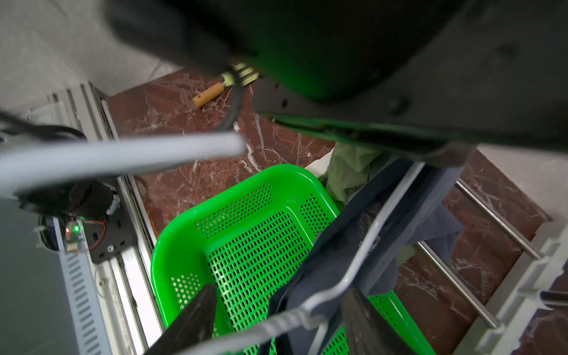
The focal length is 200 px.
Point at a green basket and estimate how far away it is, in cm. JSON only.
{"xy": [239, 243], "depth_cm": 36.5}
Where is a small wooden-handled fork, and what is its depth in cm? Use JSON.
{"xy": [216, 90], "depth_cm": 48.2}
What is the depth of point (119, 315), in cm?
32.0
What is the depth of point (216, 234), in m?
0.354
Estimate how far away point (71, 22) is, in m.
0.407
